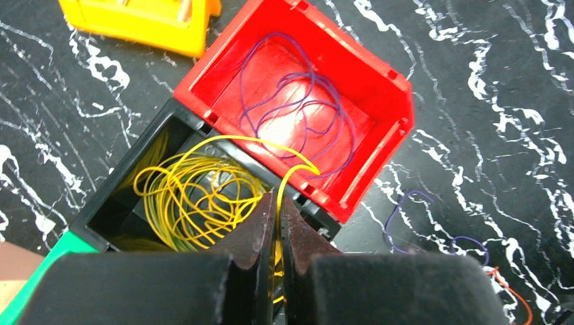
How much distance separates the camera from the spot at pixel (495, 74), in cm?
32.5 centimetres
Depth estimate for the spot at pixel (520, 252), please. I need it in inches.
12.9 inches
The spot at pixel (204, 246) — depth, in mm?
281 millimetres
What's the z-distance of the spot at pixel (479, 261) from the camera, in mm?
321 millimetres
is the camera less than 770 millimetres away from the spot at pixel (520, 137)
Yes
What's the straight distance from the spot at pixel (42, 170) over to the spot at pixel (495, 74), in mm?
484 millimetres
